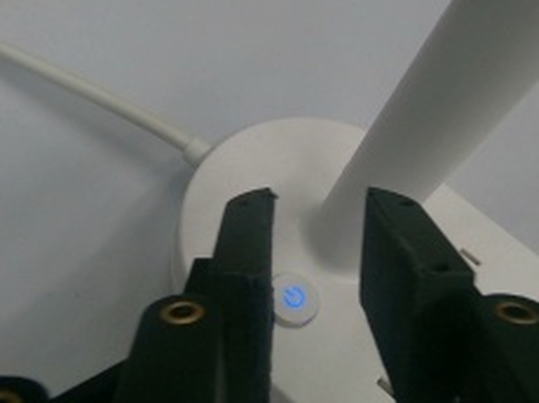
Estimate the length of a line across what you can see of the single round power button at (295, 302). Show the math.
Real size: about 1.5 cm
Endpoints: (294, 274), (297, 326)
Apparent size = sqrt((297 - 294)^2 + (326 - 274)^2) = 52 px
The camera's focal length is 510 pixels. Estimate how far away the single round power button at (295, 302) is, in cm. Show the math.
Distance from the camera = focal length * real size / apparent size = 510 * 1.5 / 52 = 14.7 cm
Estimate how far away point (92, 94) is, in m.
0.189
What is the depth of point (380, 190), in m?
0.101
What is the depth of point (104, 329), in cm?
15.9
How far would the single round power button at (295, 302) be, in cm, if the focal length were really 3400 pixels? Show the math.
Distance from the camera = focal length * real size / apparent size = 3400 * 1.5 / 52 = 98.1 cm
